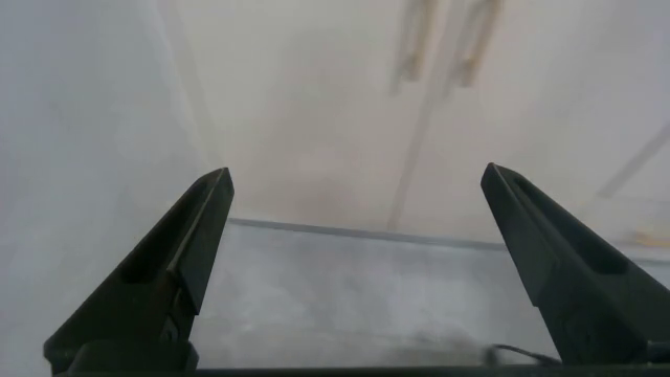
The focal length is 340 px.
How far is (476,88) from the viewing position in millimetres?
538

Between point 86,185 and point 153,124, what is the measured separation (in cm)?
15.1

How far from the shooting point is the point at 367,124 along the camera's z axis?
0.606 m

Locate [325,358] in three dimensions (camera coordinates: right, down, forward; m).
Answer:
(-0.016, 0.370, 0.758)

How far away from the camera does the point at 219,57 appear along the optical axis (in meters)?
0.526

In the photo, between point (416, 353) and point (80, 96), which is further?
point (416, 353)

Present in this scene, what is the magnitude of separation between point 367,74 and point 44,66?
39.8cm

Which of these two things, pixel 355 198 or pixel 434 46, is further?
pixel 355 198

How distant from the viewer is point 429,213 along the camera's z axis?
79.2 centimetres

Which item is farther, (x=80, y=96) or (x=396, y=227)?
(x=396, y=227)

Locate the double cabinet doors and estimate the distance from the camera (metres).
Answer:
(440, 63), 0.509 metres

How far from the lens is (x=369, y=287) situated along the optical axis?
87.8cm

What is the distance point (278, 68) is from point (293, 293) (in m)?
0.554

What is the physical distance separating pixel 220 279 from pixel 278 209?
24.2cm

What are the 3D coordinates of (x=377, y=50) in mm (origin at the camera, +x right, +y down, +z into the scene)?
(67, -209, 501)

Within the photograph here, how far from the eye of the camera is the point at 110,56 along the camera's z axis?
1.367 ft

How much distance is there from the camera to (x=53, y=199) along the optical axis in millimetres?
364

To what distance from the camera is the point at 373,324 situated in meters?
0.815
